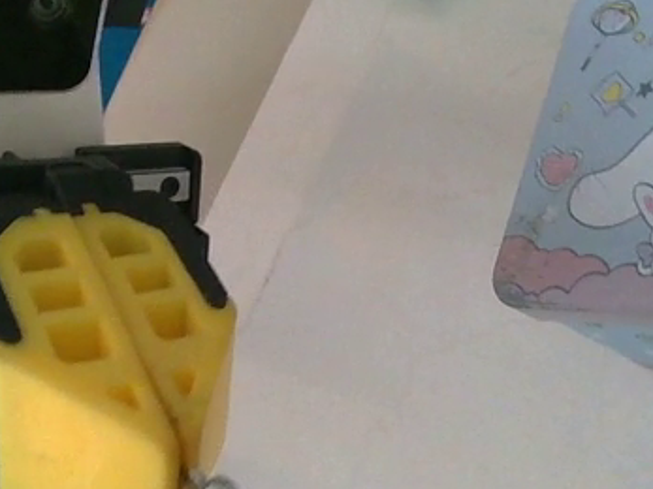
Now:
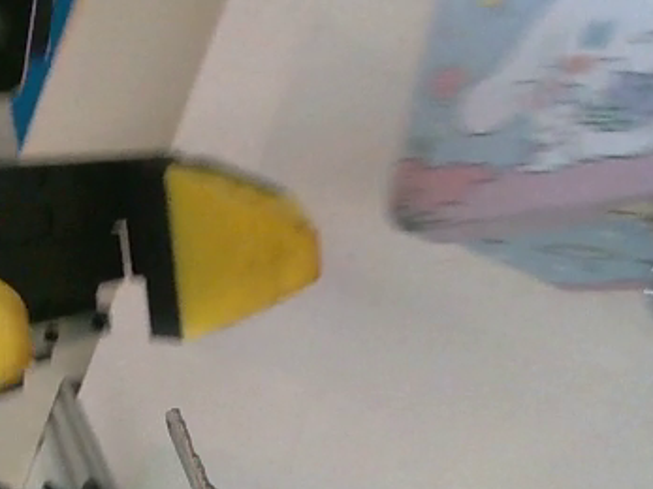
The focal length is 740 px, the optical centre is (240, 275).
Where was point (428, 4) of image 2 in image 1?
[520, 60]
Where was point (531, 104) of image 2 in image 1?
[650, 208]
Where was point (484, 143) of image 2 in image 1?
[598, 236]
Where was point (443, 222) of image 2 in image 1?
[550, 305]
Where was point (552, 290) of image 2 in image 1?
[633, 366]
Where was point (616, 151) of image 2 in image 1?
out of view
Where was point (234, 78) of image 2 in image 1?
[306, 99]
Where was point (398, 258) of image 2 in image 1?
[473, 309]
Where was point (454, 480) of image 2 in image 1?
out of view
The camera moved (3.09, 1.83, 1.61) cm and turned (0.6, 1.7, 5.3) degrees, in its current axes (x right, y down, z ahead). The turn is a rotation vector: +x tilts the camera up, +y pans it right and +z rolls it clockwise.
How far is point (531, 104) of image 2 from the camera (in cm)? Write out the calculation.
Match in image 1: (650, 208)
Lens distortion: small
Corrected for the turn = (650, 208) rotated by (-0.6, -1.7, -5.3) degrees = (614, 181)
Shift in x = 614 - 531 = 83 px
Pixels from centre = 614 - 240 = 374 px
Depth = (focal length · move right - pixels from centre · move ahead) / shift = (740 · 3.09 - 374 · 1.61) / 83 = (2286.6 - 602.14) / 83 = 1684.46 / 83 = 20.3 cm
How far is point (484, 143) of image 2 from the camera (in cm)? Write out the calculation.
Match in image 1: (598, 236)
Lens distortion: small
Corrected for the turn = (598, 236) rotated by (-0.6, -1.7, -5.3) degrees = (566, 213)
Shift in x = 566 - 484 = 82 px
Pixels from centre = 566 - 240 = 326 px
Depth = (focal length · move right - pixels from centre · move ahead) / shift = (740 · 3.09 - 326 · 1.61) / 82 = (2286.6 - 524.86) / 82 = 1761.74 / 82 = 21.5 cm
